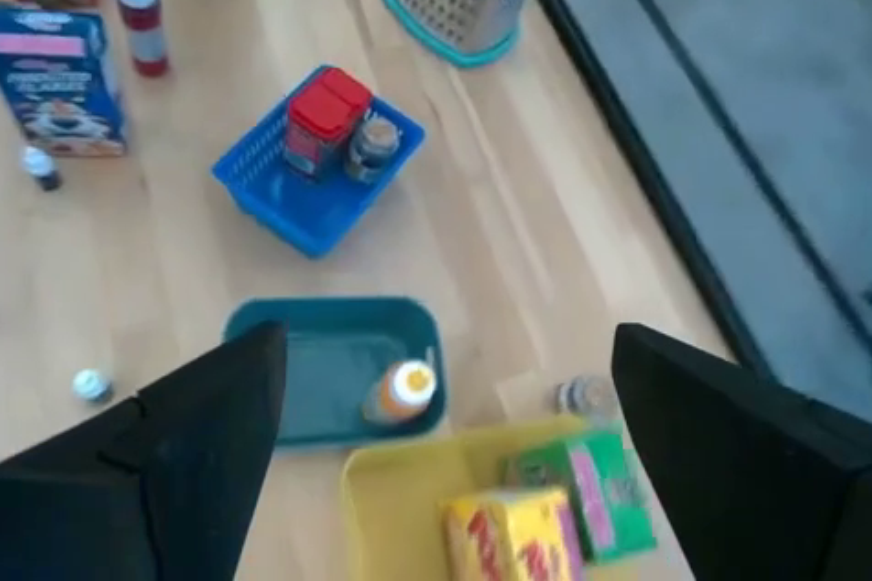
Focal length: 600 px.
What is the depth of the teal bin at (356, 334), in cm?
44.3
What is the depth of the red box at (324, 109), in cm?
50.9
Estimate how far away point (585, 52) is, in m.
0.680
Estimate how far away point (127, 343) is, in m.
0.449
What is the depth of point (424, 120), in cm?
60.5
